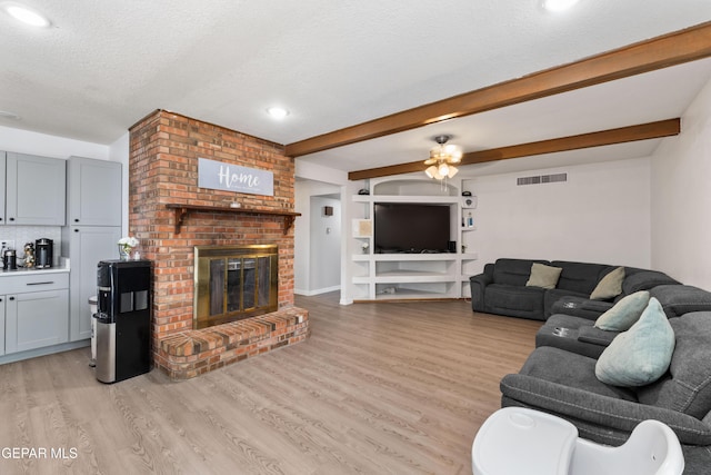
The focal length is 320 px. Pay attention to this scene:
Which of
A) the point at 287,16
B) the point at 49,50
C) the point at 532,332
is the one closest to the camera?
the point at 287,16

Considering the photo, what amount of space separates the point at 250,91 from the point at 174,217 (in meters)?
1.46

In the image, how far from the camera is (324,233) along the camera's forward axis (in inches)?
288

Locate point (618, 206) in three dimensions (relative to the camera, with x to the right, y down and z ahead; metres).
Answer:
(4.19, -0.50, 5.03)

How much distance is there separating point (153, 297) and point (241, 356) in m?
1.05

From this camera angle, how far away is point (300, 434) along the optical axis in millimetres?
2074

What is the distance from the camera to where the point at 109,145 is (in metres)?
4.19

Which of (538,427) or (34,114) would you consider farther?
(34,114)

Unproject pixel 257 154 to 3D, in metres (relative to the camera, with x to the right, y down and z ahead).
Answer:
(-1.24, -1.05, 3.99)

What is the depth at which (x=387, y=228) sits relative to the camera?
642 centimetres

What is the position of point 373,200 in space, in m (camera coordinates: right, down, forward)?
(0.36, -0.73, 6.27)

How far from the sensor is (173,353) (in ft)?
9.34

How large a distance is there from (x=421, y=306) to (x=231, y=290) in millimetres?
3572

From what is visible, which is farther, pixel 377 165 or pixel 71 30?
pixel 377 165

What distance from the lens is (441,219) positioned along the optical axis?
6.46 m

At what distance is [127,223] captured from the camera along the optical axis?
369 cm

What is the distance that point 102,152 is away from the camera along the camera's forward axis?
418 centimetres

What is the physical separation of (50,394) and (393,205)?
5429 mm

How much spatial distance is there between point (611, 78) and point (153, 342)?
4.48 meters

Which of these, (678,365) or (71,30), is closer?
(678,365)

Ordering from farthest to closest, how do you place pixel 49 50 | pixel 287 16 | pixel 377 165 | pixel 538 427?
pixel 377 165, pixel 49 50, pixel 287 16, pixel 538 427

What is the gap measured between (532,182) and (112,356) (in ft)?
21.4

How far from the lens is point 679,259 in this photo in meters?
3.36
